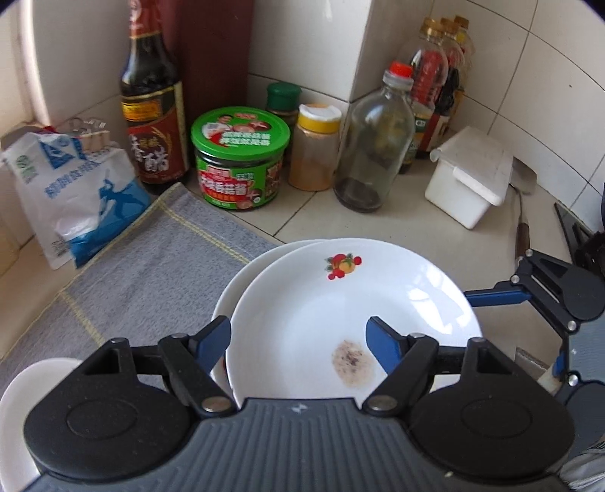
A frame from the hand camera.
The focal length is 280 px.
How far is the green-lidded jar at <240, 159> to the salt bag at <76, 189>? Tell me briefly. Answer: Close to 6.7 in.
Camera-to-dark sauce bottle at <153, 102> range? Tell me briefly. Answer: Looks like 8.7 in.
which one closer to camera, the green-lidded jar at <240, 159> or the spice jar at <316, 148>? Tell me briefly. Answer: I'd say the green-lidded jar.
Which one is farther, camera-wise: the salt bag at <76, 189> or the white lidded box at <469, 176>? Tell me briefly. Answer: That's the white lidded box.
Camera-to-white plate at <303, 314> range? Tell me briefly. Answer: Maybe 8.1 in.
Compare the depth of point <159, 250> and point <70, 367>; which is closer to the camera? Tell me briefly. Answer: Point <70, 367> is closest.
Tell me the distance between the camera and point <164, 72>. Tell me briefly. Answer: Estimated at 8.3 in.
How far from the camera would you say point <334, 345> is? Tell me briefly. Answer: 7.8 in from the camera.
